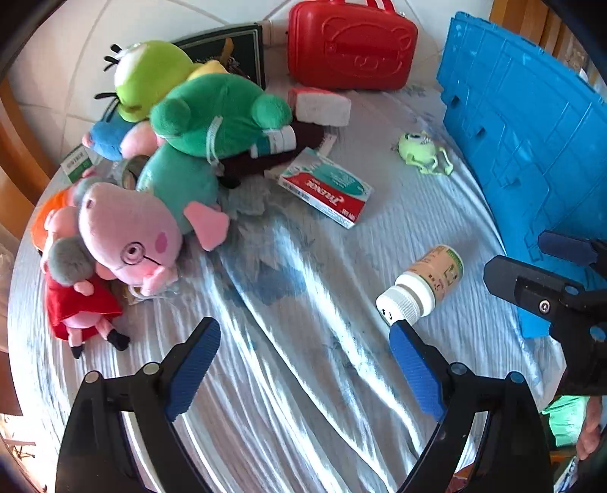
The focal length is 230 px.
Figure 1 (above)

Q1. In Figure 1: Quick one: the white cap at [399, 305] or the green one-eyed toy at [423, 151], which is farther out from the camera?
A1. The green one-eyed toy, it's more distant.

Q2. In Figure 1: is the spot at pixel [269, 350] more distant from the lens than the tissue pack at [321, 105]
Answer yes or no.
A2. No

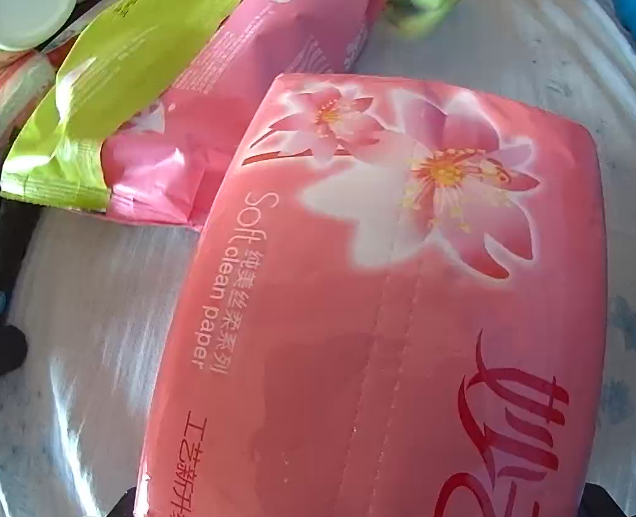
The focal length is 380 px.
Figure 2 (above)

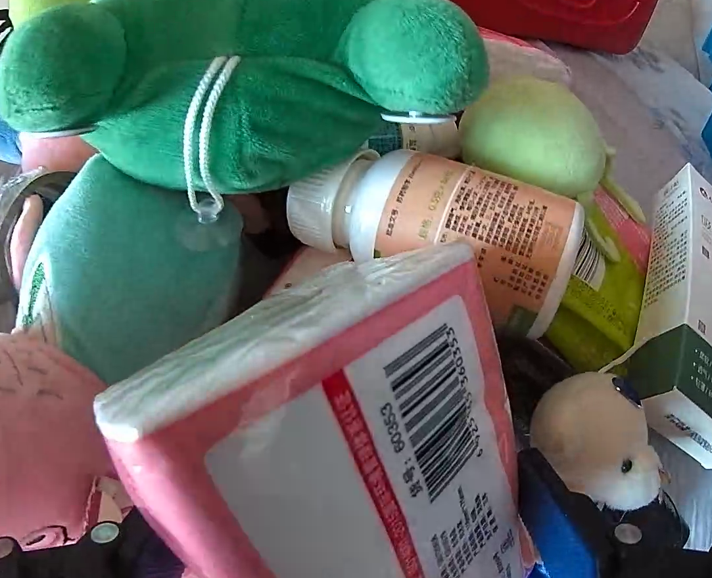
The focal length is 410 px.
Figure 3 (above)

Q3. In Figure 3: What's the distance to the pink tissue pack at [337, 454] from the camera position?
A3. Depth: 0.064 metres.

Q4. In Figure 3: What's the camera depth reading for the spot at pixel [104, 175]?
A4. It's 0.120 metres away.

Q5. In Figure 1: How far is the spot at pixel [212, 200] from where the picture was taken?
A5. Around 0.243 metres.

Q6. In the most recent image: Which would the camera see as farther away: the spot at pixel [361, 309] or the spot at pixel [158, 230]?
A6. The spot at pixel [158, 230], by depth.

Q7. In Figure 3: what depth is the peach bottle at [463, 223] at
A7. About 0.121 metres.

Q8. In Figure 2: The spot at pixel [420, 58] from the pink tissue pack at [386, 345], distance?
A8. I'd say 0.211 metres.

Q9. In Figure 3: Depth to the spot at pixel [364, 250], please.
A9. The depth is 0.134 metres.

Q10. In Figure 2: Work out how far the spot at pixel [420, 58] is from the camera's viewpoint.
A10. It's about 0.211 metres away.

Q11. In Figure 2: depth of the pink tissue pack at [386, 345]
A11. Roughly 0.065 metres.

